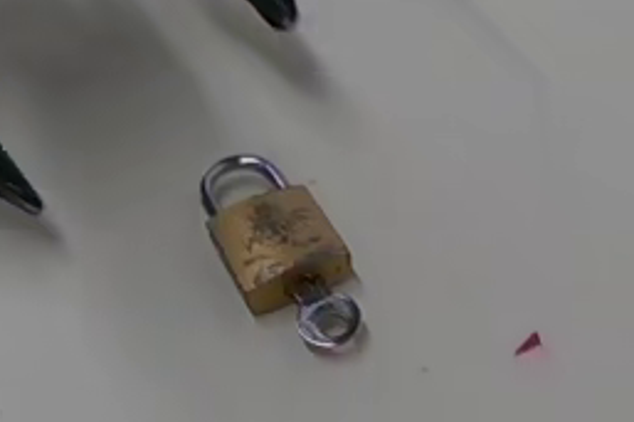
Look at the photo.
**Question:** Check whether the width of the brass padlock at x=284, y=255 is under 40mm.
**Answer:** yes

